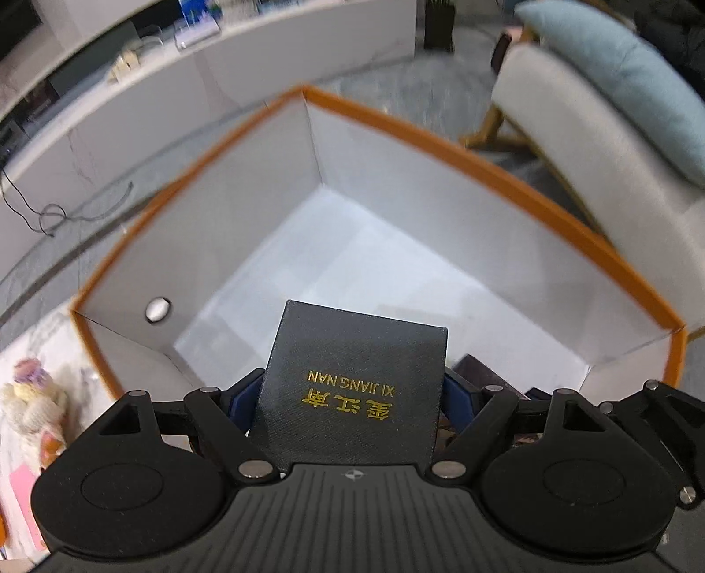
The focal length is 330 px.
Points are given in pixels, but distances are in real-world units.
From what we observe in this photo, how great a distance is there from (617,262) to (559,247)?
0.03 meters

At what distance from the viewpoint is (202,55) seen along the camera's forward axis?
0.73m

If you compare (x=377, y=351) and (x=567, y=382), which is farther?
(x=567, y=382)

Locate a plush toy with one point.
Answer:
(31, 397)

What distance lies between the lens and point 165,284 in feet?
0.69

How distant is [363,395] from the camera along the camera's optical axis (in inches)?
4.68

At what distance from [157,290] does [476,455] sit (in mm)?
224

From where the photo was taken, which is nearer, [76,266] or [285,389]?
[285,389]

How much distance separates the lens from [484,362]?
0.22 m

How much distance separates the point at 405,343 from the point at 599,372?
170 millimetres

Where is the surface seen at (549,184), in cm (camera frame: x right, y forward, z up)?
(55.5, 77.4, 31.2)

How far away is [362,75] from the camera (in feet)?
3.32

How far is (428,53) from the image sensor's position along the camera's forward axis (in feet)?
3.49

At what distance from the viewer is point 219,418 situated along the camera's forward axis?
0.08 m

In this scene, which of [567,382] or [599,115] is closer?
[567,382]

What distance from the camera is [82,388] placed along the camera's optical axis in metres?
0.24

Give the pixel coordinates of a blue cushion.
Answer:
[617,75]

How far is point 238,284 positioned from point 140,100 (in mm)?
957

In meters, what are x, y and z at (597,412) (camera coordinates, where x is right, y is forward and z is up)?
(0.071, 0.072, -0.034)
